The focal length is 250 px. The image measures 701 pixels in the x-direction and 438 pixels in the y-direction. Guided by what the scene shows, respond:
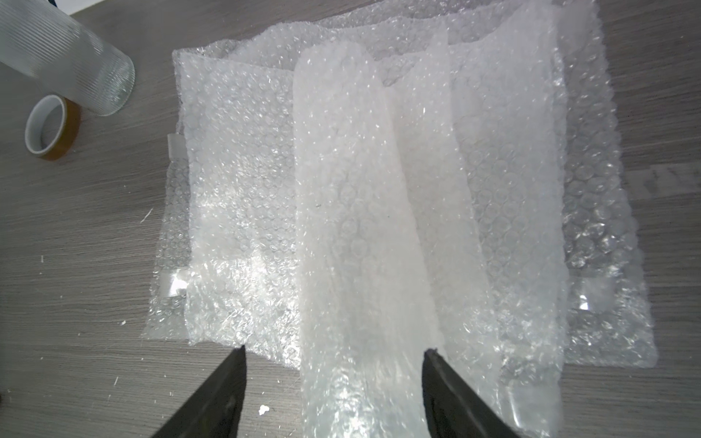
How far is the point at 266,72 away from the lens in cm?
23.8

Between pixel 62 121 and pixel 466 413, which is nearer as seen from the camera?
pixel 466 413

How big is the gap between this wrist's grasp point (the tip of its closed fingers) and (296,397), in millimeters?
159

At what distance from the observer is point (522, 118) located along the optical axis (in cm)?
17.1

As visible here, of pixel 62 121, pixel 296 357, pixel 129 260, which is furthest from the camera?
pixel 62 121

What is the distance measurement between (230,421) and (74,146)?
1.567 feet

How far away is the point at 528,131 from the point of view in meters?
0.17

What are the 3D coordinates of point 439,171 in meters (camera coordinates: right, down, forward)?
(0.075, -0.034, 0.182)

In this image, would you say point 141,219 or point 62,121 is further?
point 62,121

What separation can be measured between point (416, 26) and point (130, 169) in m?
0.37

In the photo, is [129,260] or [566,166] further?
[129,260]

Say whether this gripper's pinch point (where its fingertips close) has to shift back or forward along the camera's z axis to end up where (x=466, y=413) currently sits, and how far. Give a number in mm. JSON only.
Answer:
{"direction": "back", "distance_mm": 29}

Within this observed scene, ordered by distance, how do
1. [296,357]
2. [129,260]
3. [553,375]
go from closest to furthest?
[553,375] → [296,357] → [129,260]

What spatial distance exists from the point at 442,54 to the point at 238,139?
0.616 feet

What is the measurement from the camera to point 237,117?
23.2 cm

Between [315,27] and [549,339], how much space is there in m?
0.32

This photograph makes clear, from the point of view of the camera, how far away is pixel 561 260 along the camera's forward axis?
0.16 metres

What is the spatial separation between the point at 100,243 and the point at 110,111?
167 mm

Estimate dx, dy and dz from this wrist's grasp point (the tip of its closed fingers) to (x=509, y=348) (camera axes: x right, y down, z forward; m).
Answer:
(0.114, 0.029, 0.069)

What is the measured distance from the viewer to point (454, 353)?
164mm

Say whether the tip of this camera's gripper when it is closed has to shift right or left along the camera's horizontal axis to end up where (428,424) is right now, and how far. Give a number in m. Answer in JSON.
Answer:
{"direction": "right", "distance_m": 0.031}

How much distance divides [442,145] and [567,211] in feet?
0.32

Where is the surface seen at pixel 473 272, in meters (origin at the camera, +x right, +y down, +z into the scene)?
(0.093, 0.033, 0.168)

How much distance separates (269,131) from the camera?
22.6 cm

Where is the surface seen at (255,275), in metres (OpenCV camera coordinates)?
(-0.078, 0.047, 0.230)

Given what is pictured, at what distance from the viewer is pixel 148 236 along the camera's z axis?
0.970ft

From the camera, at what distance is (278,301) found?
0.729 feet
